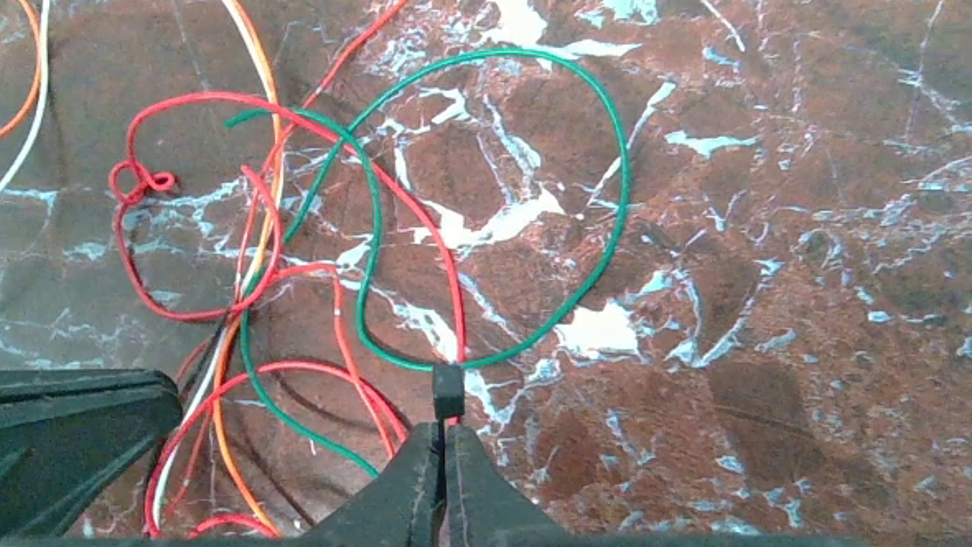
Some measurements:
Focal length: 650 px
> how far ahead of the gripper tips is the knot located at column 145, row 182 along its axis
Something like 9.9 centimeters.
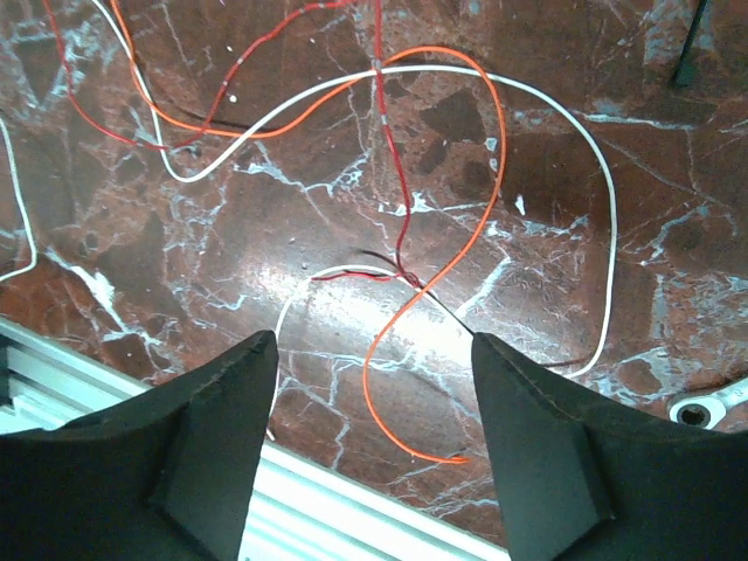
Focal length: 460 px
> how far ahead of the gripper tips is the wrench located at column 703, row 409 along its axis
Something like 0.7 centimeters.
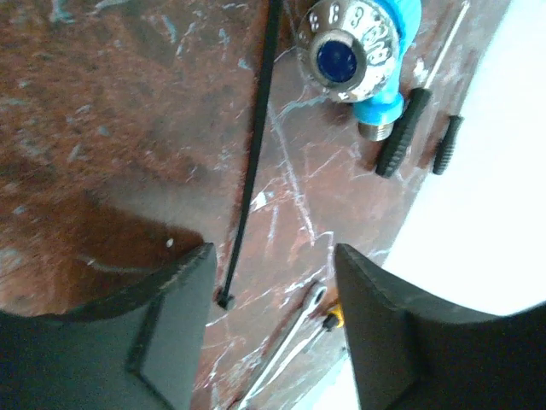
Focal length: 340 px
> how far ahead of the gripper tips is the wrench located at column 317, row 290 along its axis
Something like 4.2 centimeters.
